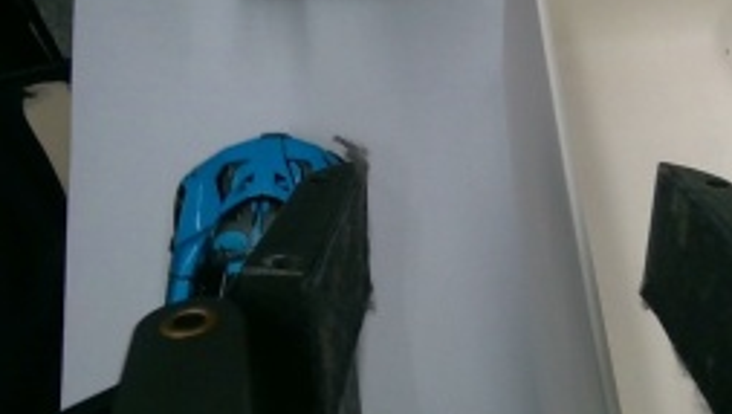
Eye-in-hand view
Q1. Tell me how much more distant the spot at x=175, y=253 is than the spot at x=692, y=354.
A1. About 6.7 in

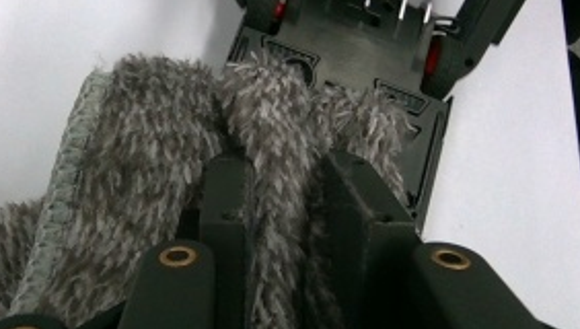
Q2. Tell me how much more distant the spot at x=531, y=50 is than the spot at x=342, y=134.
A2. About 4.0 in

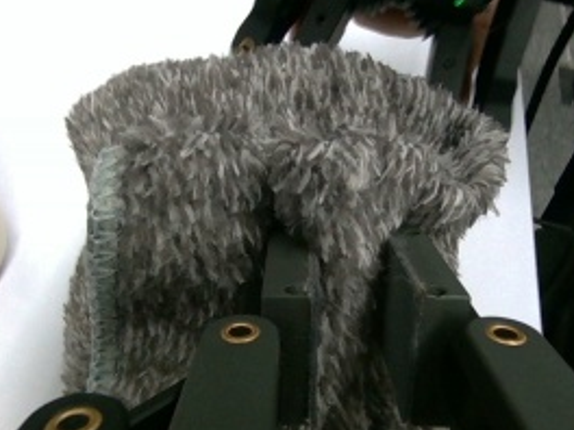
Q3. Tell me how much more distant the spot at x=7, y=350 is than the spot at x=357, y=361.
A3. About 4.5 in

